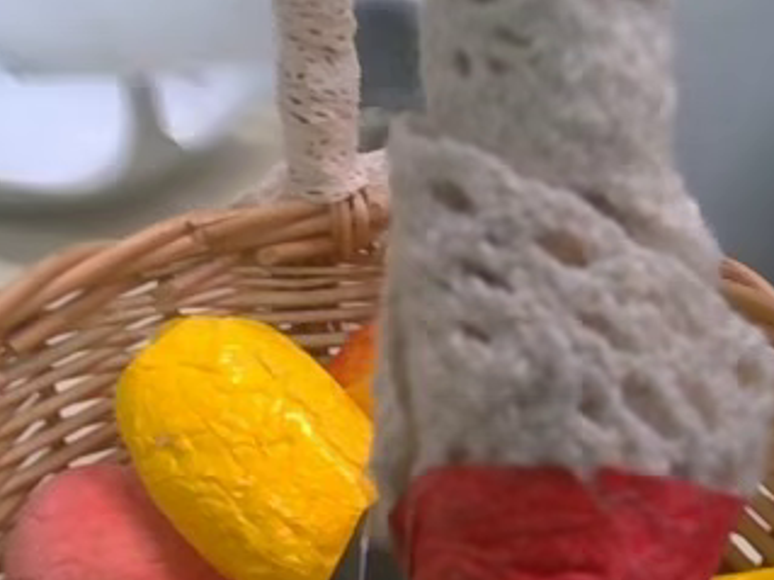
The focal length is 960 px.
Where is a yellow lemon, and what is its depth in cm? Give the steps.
Location: (243, 450)
Edges: (180, 533), (321, 366)
Size in pixels = √((321 - 180)² + (533 - 366)²) = 219 px
Physical size ≈ 4.5 cm
Depth = focal length × physical size / size in pixels = 960 × 4.5 / 219 = 19.7 cm
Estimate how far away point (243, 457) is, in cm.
18.6
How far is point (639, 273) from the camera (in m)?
0.059
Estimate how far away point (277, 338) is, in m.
0.204
